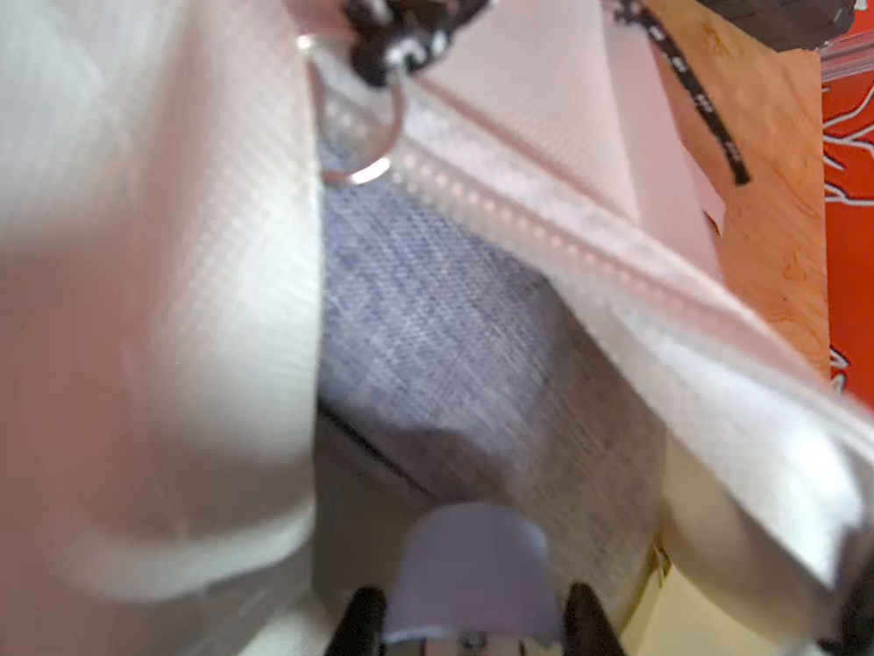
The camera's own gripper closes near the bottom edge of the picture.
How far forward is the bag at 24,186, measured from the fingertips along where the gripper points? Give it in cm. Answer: 0.6
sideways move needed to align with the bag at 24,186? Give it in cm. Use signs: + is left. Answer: +5.1
